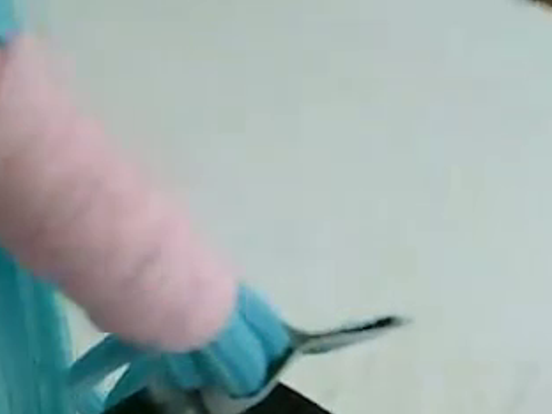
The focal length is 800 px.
what is distance of the spot at (544,122) to the camera
[inches] Round it. Answer in JSON.
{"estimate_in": 16}
Has the spot at (160,137) got more than 30 inches of space between it and the camera? Answer in JSON.
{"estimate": false}
From this vantage point, how far off is the spot at (98,273), in inches? Round it. Answer in JSON.
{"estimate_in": 4}
How far does the spot at (331,32) lie from the point of view of this shot, in inches? Round it. Answer in JSON.
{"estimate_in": 17}
How far off is the spot at (98,273) from the spot at (416,149), in inches? Round it. Answer in JSON.
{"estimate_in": 12}
The spot at (236,262) is less than 20 inches from camera, true? Answer in JSON.
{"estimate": true}
Find the depth of the spot at (108,225). [inches] Round it. Answer in JSON.
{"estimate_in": 4}
The spot at (416,149) — depth, in inches? Round it. Answer in JSON.
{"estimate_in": 15}
